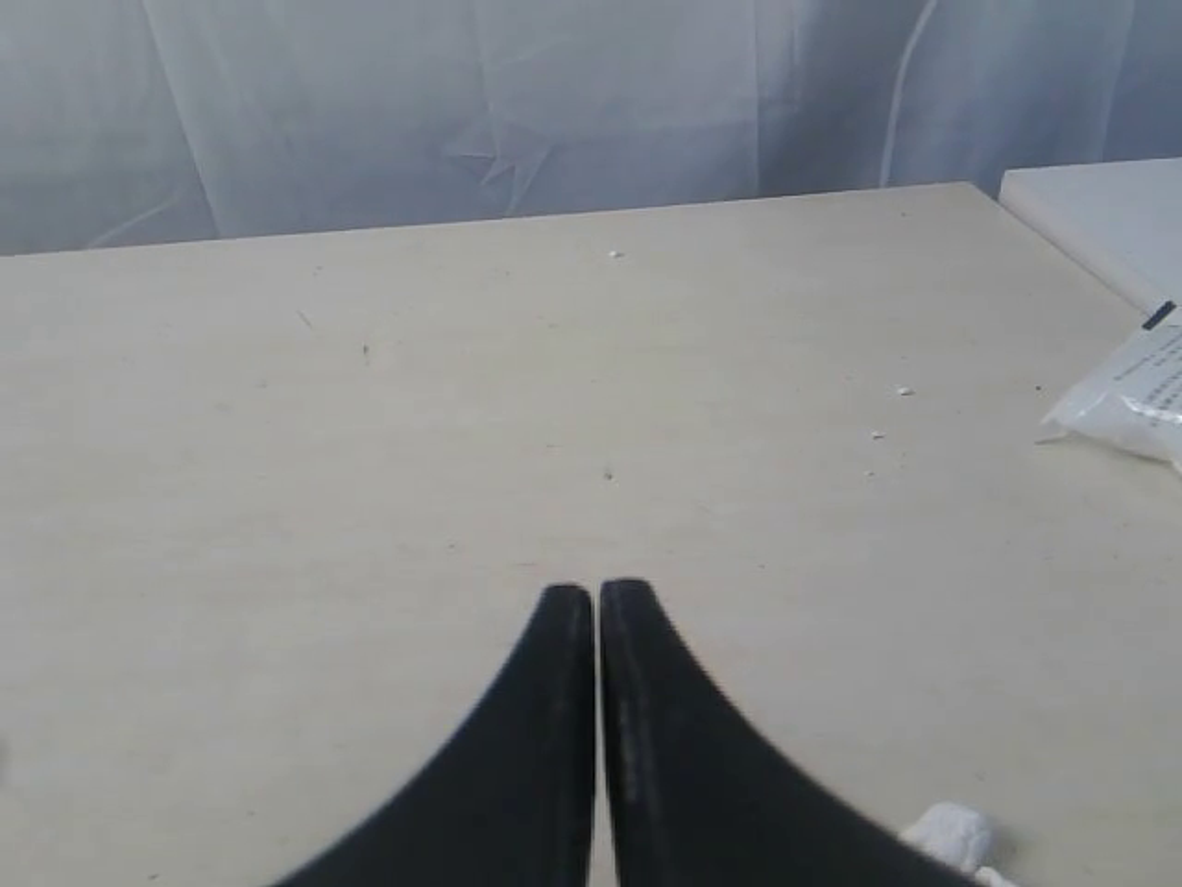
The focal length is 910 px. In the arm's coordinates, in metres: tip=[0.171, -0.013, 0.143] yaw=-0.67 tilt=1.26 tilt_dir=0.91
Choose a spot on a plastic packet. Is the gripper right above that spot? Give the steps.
Plastic packet: at (1127, 405)
Going straight down, the gripper lands: below the image
Gap right in the image ≈ 0.236 m
Gap up in the image ≈ 0.242 m
Image right, in the arm's axes = (cos(yaw), sin(yaw)) = (cos(-0.67), sin(-0.67)) = (0.784, -0.621)
Image up, in the arm's axes = (-sin(yaw), cos(yaw)) = (0.621, 0.784)
Move = gap right × image right + gap up × image up = 0.236 × (0.784, -0.621) + 0.242 × (0.621, 0.784) = (0.335, 0.043) m
New position = tip + move = (0.171, -0.013) + (0.335, 0.043) = (0.506, 0.030) m
Distance to move = √(0.335² + 0.043²) = 0.338 m
Lined up (within 0.02 m)? 0.338 ≥ 0.02, so no
